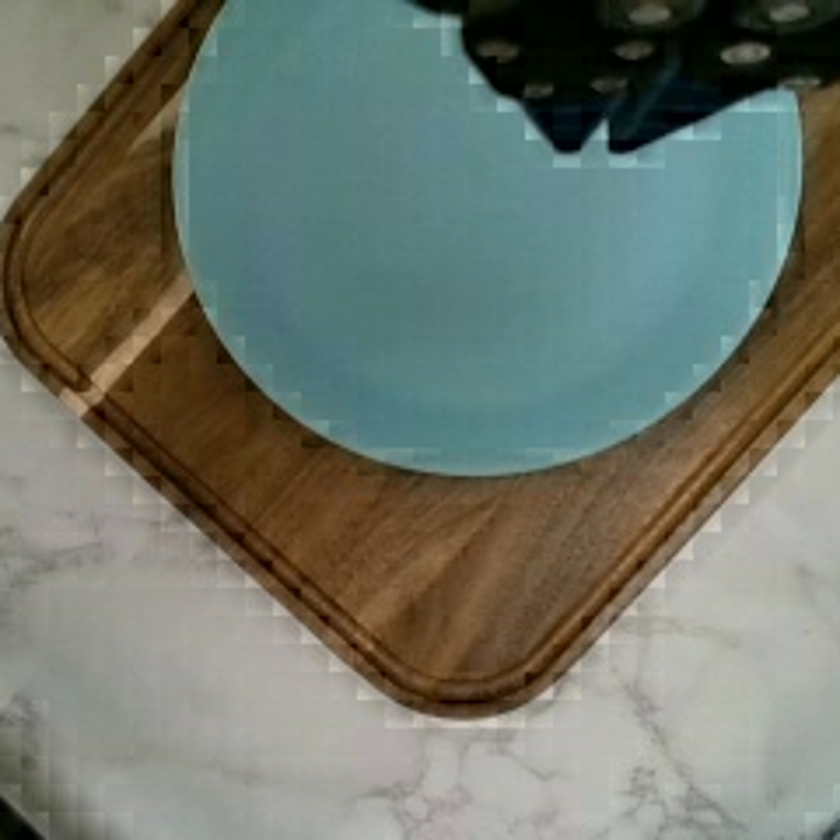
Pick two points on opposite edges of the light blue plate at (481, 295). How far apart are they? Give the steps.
Physical size ≈ 24.5 cm
Edges: (177, 178), (755, 320)
Size in pixels = √((755 − 177)² + (320 − 178)²) = 595 px
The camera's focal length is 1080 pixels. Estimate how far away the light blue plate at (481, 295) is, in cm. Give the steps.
Depth = focal length × physical size / size in pixels = 1080 × 24.5 / 595 = 44.5 cm
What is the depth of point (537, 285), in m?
0.451
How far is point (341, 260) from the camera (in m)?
0.462
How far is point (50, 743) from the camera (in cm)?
48.8
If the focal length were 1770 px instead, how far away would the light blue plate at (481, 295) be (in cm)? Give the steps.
Depth = focal length × physical size / size in pixels = 1770 × 24.5 / 595 = 72.9 cm
